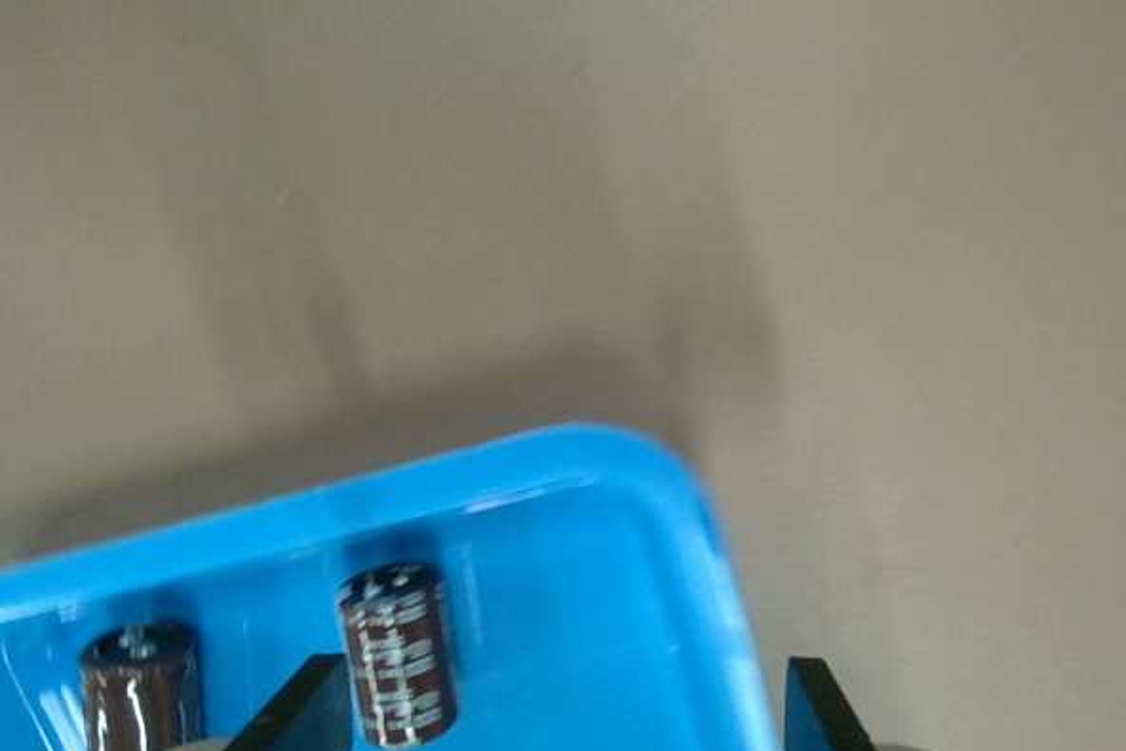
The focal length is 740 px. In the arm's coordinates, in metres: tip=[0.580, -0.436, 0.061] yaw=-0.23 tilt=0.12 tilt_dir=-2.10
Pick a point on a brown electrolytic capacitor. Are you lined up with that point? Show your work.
Brown electrolytic capacitor: pixel (394, 618)
Where the gripper would land: (588, 580)
Gap right in the picture: about -0.052 m
Gap up in the picture: about 0.001 m
Picture right, in the arm's axes = (cos(yaw), sin(yaw)) = (cos(-0.23), sin(-0.23)) = (0.974, -0.228)
Picture up, in the arm's axes = (-sin(yaw), cos(yaw)) = (0.228, 0.974)
Move = gap right * picture right + gap up * picture up = -0.052 * (0.974, -0.228) + 0.001 * (0.228, 0.974) = (-0.050, 0.013) m
Target = tip + move = (0.580, -0.436) + (-0.050, 0.013) = (0.530, -0.423) m
Length of the move = sqrt((-0.050)^2 + 0.013^2) = 0.052 m
Lined up (within 0.02 m)? 0.052 >= 0.02, so no
